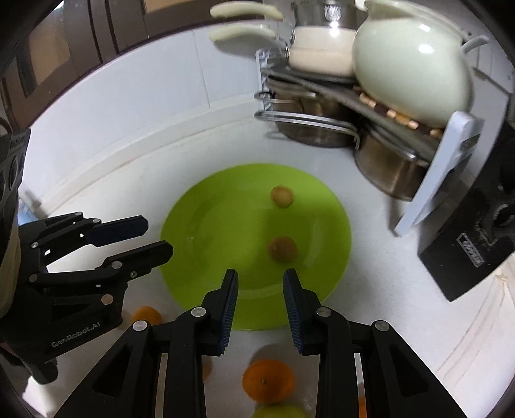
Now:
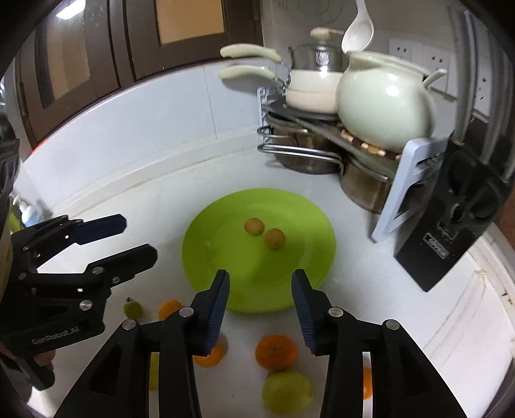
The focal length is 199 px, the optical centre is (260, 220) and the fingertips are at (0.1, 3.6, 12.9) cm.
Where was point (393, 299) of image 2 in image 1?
[415, 311]
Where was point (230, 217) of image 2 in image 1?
[222, 198]
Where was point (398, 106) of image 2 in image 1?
[434, 68]
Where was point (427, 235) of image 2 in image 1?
[462, 236]
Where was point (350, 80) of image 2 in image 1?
[372, 32]
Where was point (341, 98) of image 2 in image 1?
[359, 55]
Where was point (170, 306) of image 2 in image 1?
[144, 313]
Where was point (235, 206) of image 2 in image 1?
[228, 185]
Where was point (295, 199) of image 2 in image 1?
[301, 178]
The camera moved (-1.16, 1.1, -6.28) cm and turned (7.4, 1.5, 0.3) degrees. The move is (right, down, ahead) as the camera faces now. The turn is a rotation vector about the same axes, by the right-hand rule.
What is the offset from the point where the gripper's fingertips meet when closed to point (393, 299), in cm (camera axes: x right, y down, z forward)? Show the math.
Match in image 1: (415, 311)
Lens distortion: too large to triangulate
Estimated depth ≈ 20.4 cm
Right of the camera ≈ 17.5 cm
Down from the camera ≈ 10.4 cm
Offset = (right, down, depth) - fingertips = (17.5, 10.4, 20.4) - (0.1, 3.6, 12.9) = (17.4, 6.8, 7.5) cm
Between the fingers? no
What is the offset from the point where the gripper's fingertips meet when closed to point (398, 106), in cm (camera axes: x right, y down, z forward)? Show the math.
Match in image 1: (434, 68)
Lens distortion: too large to triangulate
Estimated depth ≈ 15.5 cm
Right of the camera ≈ 15.4 cm
Down from the camera ≈ -12.8 cm
Offset = (right, down, depth) - fingertips = (15.4, -12.8, 15.5) - (0.1, 3.6, 12.9) = (15.3, -16.4, 2.6) cm
Between the fingers? no
